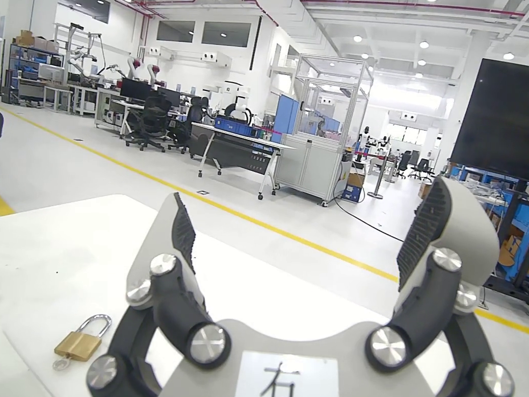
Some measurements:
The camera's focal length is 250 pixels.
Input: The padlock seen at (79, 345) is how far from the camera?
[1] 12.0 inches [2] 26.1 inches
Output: [1]
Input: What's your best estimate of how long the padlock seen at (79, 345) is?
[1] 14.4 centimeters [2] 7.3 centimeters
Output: [2]
